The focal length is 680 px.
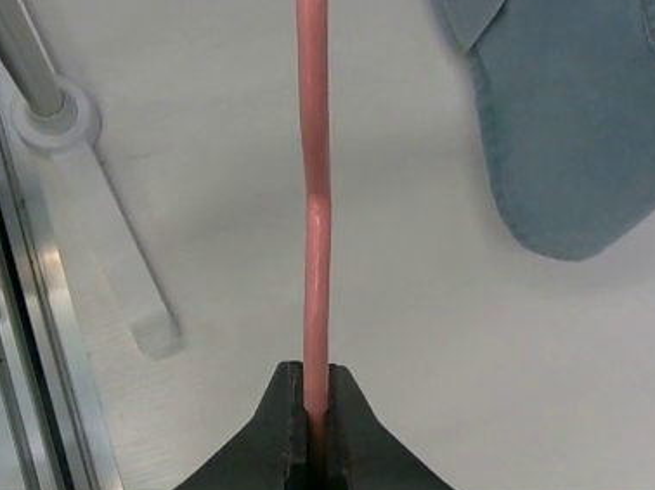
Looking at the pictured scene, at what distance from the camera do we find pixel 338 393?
12.0 centimetres

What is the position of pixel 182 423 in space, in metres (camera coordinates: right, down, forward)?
(-0.106, 0.130, 0.488)

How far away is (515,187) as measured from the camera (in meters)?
0.538

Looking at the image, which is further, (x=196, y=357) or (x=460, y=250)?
(x=460, y=250)

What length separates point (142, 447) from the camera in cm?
48.1

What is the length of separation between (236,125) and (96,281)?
16.0 centimetres

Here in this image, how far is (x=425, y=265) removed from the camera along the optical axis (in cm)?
53.8

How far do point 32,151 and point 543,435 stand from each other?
444mm

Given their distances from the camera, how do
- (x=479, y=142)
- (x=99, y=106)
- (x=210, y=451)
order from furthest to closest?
(x=479, y=142)
(x=99, y=106)
(x=210, y=451)

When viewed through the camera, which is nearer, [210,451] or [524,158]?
[210,451]

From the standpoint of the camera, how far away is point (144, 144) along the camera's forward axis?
52.1 centimetres

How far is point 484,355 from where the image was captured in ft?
1.745

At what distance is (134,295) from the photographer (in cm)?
48.1

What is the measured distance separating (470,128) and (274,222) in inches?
7.12

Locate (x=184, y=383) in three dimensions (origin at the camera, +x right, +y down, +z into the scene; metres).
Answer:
(-0.105, 0.102, 0.493)

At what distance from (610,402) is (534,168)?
0.655ft

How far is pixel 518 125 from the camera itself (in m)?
0.532

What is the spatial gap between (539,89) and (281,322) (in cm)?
26.2

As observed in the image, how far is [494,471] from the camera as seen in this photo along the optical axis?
0.517m

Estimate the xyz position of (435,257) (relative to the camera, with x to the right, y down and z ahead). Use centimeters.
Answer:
(8.6, 1.0, 54.0)

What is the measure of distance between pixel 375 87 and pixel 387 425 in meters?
0.269

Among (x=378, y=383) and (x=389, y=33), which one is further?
(x=389, y=33)

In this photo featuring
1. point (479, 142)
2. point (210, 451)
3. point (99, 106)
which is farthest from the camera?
point (479, 142)
